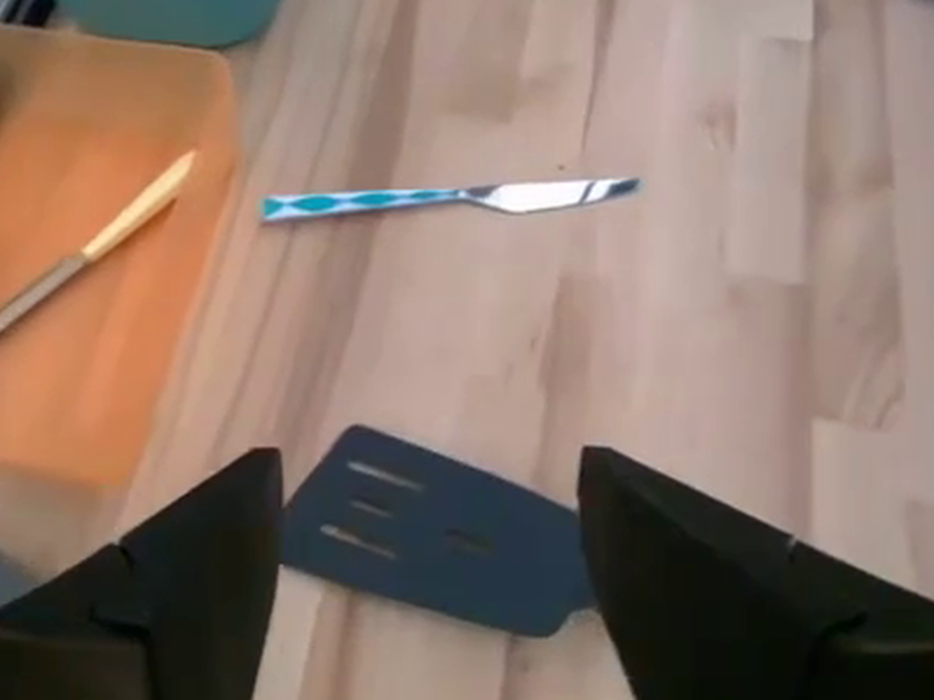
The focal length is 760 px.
What distance is the slotted spatula from the camera at? Answer: ~0.369 metres.
In the wrist camera's image, what's the vertical gap between the slotted spatula and the gripper's pointing direction? Answer: Down: 0.151 metres.
